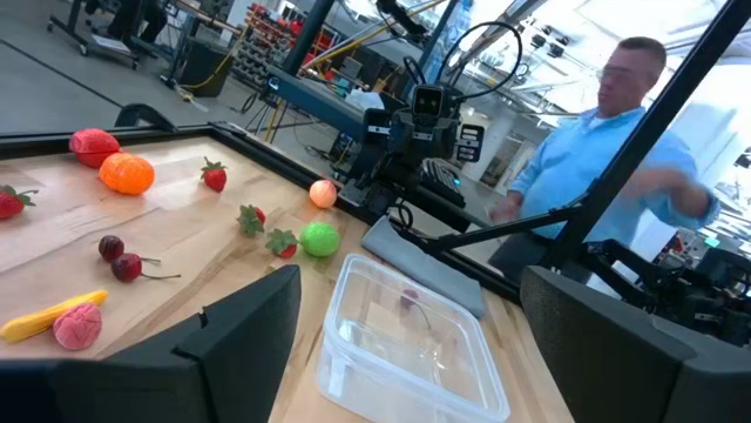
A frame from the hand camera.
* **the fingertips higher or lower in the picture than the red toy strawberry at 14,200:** Lower
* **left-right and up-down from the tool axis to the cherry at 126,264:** Left by 0.201 m, down by 0.076 m
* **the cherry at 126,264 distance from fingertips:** 0.266 m
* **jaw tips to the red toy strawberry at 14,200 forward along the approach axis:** 0.183 m
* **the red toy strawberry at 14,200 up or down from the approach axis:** Down
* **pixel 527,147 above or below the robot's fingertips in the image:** Above
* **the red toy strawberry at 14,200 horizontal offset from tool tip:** Left by 0.296 m
